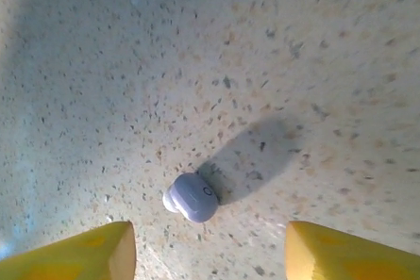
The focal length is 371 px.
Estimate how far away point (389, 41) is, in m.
0.111
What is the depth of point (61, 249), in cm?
7.5
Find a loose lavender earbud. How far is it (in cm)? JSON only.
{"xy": [195, 197], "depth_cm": 14.5}
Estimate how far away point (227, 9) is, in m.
0.149
